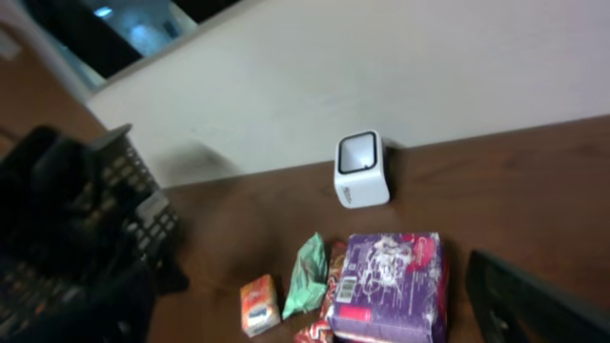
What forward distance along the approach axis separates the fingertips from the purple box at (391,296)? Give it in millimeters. About 169 millimeters along the axis.
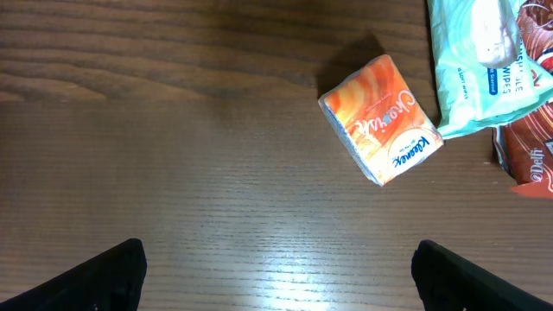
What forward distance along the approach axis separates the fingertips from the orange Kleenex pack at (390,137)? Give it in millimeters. About 98 millimeters along the axis.
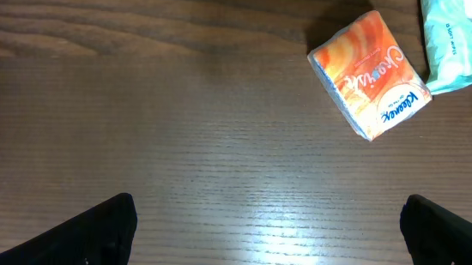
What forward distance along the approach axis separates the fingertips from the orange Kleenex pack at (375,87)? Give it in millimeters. About 98 millimeters along the axis.
